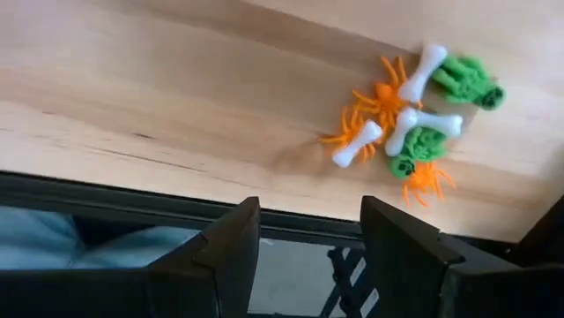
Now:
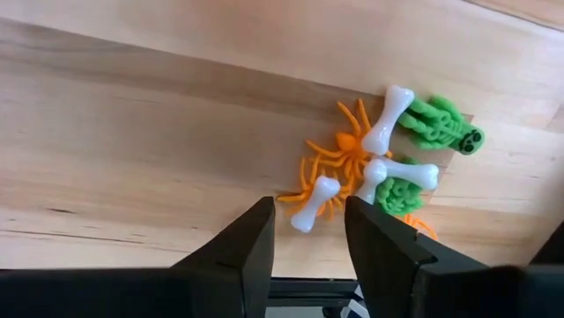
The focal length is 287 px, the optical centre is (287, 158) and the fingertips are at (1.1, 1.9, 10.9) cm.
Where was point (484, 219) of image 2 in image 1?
[498, 178]
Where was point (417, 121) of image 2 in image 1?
[447, 76]
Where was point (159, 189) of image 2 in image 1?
[224, 123]
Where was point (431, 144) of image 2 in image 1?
[457, 98]
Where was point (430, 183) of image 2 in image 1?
[454, 131]
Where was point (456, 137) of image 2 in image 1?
[480, 93]
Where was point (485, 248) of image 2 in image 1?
[496, 207]
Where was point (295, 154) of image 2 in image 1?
[339, 100]
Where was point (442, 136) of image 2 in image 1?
[468, 92]
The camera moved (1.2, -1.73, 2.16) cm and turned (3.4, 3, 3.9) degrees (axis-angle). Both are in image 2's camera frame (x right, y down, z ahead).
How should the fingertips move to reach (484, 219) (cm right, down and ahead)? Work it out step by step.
In image 1: (498, 178)
Lens distortion: small
With the camera's turn undone = (498, 178) rotated by (-3.4, -3, -3.9) degrees = (478, 181)
Shift in y = 181 - 219 = -38 px
Pixels from centre = 181 - 158 = 23 px
Depth = (focal length * move down - pixels from centre * move ahead) / shift = (287 * (-1.73) - 23 * 2.16) / (-38) = (-496.51 - 49.68) / (-38) = -546.19 / (-38) = 14.4 cm
Right of the camera = (x - centre x) * depth / focal length = (484 - 287) * 14.4 / 287 = 9.9 cm
Down from the camera = (y - centre y) * depth / focal length = (219 - 158) * 14.4 / 287 = 3.1 cm
Offset = (right, down, depth) - fingertips = (9.9, 3.1, 14.4) - (1.1, 1.9, 10.9) = (8.8, 1.2, 3.5) cm
Between the fingers? no
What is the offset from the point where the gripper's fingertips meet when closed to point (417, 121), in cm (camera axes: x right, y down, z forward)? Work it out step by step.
In image 1: (447, 76)
Lens distortion: small
With the camera's turn undone = (447, 76) rotated by (-3.4, -3, -3.9) degrees = (420, 86)
Shift in y = 86 - 121 = -35 px
Pixels from centre = 86 - 158 = -72 px
Depth = (focal length * move down - pixels from centre * move ahead) / shift = (287 * (-1.73) - (-72) * 2.16) / (-35) = (-496.51 - (-155.52)) / (-35) = -340.99 / (-35) = 9.7 cm
Right of the camera = (x - centre x) * depth / focal length = (417 - 287) * 9.7 / 287 = 4.4 cm
Down from the camera = (y - centre y) * depth / focal length = (121 - 158) * 9.7 / 287 = -1.3 cm
Offset = (right, down, depth) - fingertips = (4.4, -1.3, 9.7) - (1.1, 1.9, 10.9) = (3.3, -3.2, -1.2) cm
Between the fingers? no
